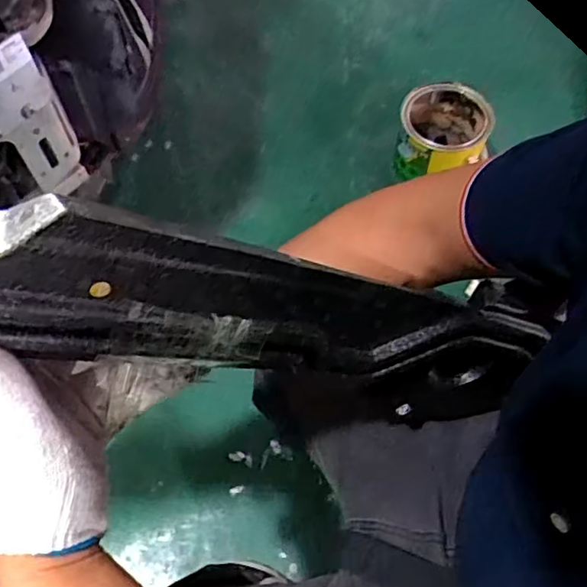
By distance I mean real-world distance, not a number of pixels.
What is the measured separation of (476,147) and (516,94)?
34.8cm

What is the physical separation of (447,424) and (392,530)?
123 millimetres

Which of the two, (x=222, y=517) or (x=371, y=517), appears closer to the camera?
(x=371, y=517)

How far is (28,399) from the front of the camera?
308 millimetres

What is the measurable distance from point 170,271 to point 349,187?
3.260ft

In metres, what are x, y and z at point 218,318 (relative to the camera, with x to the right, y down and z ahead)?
(-0.044, 0.015, 0.352)

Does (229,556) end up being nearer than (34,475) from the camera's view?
No

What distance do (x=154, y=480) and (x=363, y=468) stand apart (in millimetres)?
461

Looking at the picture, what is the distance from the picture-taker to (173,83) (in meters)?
1.24

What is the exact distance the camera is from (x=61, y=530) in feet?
1.04

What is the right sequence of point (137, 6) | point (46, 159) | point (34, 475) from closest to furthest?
point (34, 475), point (46, 159), point (137, 6)

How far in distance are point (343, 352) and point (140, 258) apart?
0.18 meters

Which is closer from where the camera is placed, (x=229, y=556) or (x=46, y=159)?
(x=46, y=159)

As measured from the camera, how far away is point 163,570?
858 millimetres

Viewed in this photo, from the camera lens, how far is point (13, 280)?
28.5 cm

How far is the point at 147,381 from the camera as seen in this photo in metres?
0.40

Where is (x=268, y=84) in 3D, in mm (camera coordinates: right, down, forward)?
(-55, -465, 1337)

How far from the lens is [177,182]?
1.15 m

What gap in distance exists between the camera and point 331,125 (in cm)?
120.6

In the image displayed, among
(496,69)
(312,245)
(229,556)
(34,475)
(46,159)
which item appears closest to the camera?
(34,475)

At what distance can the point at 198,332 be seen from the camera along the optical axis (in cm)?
35.0

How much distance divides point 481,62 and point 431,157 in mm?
411

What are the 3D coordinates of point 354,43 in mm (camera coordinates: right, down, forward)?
(133, -547, 1313)
